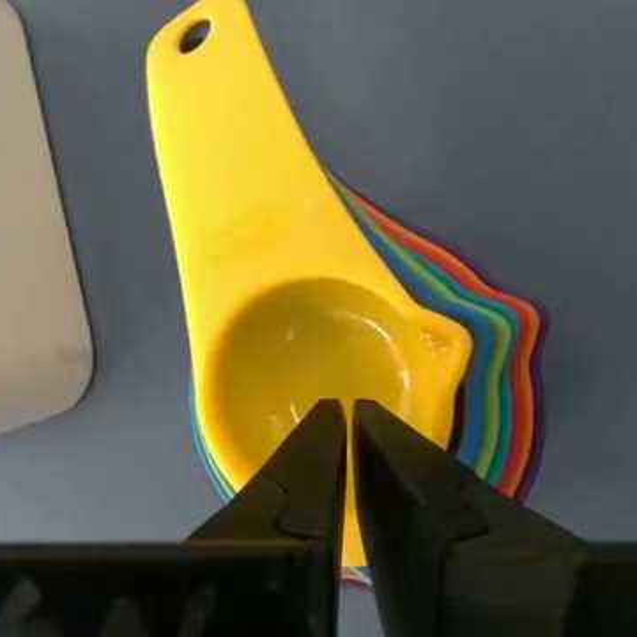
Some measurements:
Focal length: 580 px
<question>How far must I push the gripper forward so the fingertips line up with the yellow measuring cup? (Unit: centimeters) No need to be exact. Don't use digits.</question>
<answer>Two centimetres</answer>
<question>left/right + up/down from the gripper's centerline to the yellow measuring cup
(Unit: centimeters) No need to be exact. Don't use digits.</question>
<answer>One centimetre left / one centimetre up</answer>
